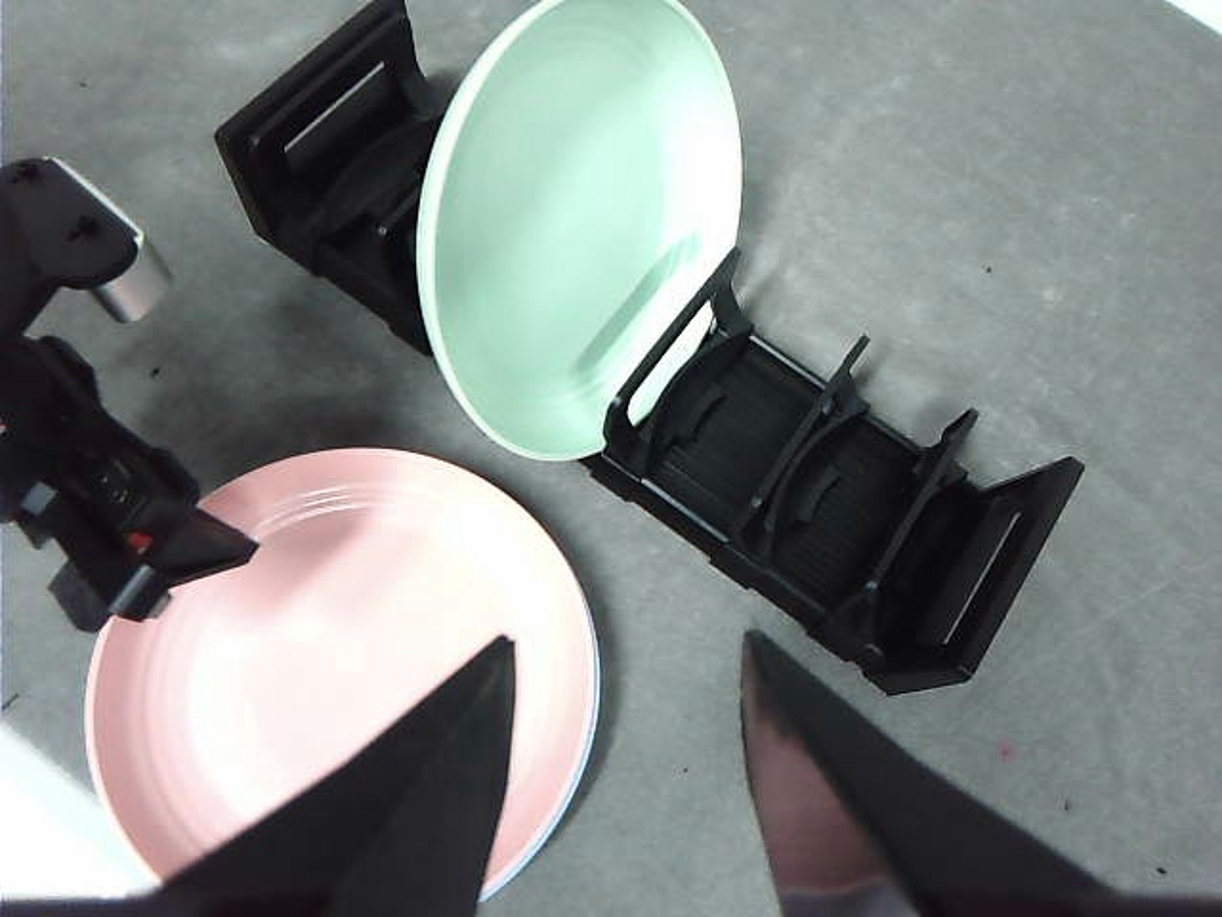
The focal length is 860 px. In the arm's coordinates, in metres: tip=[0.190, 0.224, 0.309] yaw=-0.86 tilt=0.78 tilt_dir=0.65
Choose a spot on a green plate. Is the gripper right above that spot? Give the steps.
Green plate: at (573, 220)
Where the gripper would land: (577, 772)
Offset right in the image ≈ -0.012 m
Offset up in the image ≈ 0.231 m
Image right, in the arm's axes = (cos(yaw), sin(yaw)) = (cos(-0.86), sin(-0.86)) = (0.652, -0.758)
Image up, in the arm's axes = (-sin(yaw), cos(yaw)) = (0.758, 0.652)
Move = offset right · image right + offset up · image up = -0.012 · (0.652, -0.758) + 0.231 · (0.758, 0.652) = (0.167, 0.160) m
Goal = tip + move = (0.190, 0.224) + (0.167, 0.160) = (0.357, 0.384) m
Distance to move = √(0.167² + 0.160²) = 0.231 m
Lined up (within 0.02 m)? 0.231 ≥ 0.02, so no
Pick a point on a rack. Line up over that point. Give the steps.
Rack: at (823, 478)
Where the gripper would land: (577, 772)
Offset right in the image ≈ 0.122 m
Offset up in the image ≈ 0.145 m
Image right, in the arm's axes = (cos(yaw), sin(yaw)) = (cos(-0.86), sin(-0.86)) = (0.652, -0.758)
Image up, in the arm's axes = (-sin(yaw), cos(yaw)) = (0.758, 0.652)
Move = offset right · image right + offset up · image up = 0.122 · (0.652, -0.758) + 0.145 · (0.758, 0.652) = (0.189, 0.002) m
Goal = tip + move = (0.190, 0.224) + (0.189, 0.002) = (0.379, 0.226) m
Distance to move = √(0.189² + 0.002²) = 0.189 m
Already lined up (within 0.02 m)? 0.189 ≥ 0.02, so no
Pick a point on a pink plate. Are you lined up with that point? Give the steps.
Pink plate: at (327, 660)
Where the gripper would land: (577, 772)
Offset right in the image ≈ -0.113 m
Offset up in the image ≈ 0.047 m
Image right, in the arm's axes = (cos(yaw), sin(yaw)) = (cos(-0.86), sin(-0.86)) = (0.652, -0.758)
Image up, in the arm's axes = (-sin(yaw), cos(yaw)) = (0.758, 0.652)
Move = offset right · image right + offset up · image up = -0.113 · (0.652, -0.758) + 0.047 · (0.758, 0.652) = (-0.038, 0.116) m
Goal = tip + move = (0.190, 0.224) + (-0.038, 0.116) = (0.152, 0.340) m
Distance to move = √((-0.038)² + 0.116²) = 0.122 m
Lined up (within 0.02 m)? 0.122 ≥ 0.02, so no
